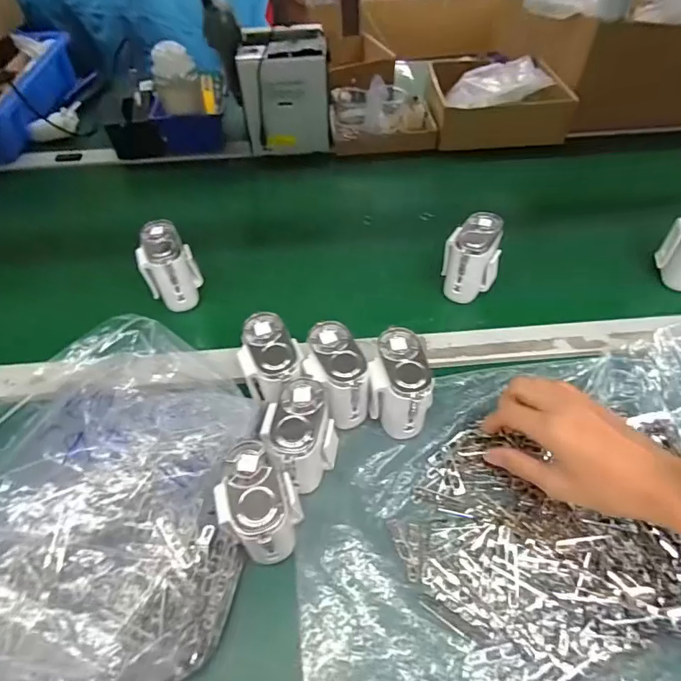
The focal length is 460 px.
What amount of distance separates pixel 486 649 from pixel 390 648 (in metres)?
0.067

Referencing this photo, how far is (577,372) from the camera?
0.439 meters

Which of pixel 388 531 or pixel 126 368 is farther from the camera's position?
pixel 126 368

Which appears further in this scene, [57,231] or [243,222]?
[57,231]

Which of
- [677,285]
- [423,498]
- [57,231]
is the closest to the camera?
[423,498]

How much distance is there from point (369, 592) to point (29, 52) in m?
1.064

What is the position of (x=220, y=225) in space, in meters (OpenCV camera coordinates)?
(-0.223, -0.215, 0.858)

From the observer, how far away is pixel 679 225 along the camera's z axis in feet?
1.707

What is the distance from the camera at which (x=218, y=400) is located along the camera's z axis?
0.415 m

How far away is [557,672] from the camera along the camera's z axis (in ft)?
1.025

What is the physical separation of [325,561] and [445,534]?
3.88 inches

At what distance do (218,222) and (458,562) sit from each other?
0.709 m

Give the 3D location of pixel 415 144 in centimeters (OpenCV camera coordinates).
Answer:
(12.2, -31.9, 75.0)

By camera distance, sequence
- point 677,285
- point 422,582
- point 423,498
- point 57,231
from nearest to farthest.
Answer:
point 422,582
point 423,498
point 677,285
point 57,231

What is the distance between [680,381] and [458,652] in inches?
12.03

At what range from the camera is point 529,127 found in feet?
2.420

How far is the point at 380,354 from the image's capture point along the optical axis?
39.1 cm

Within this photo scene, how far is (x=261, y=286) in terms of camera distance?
3.132ft

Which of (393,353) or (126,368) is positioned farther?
(126,368)

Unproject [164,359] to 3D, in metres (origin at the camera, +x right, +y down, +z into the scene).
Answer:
(-0.179, 0.019, 0.466)

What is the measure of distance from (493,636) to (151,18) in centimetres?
133.9

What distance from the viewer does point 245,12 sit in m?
1.100

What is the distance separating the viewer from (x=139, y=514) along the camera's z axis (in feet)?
1.173
